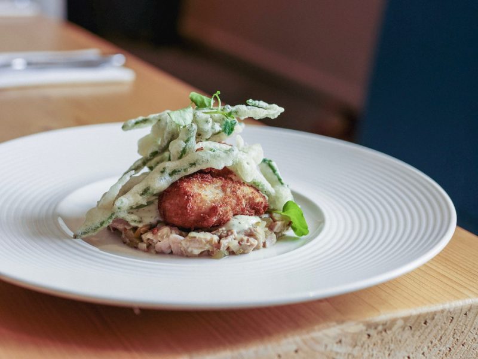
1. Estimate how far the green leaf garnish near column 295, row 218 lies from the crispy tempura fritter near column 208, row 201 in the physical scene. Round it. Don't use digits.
five centimetres
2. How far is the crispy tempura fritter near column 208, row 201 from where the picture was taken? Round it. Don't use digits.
fifty-three centimetres
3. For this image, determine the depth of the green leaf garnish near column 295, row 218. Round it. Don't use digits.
fifty-five centimetres
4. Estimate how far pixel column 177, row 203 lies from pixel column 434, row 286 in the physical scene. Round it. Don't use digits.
fourteen centimetres
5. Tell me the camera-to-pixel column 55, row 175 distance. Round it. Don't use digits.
sixty-three centimetres
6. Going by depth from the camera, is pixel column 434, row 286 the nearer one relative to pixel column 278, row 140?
yes
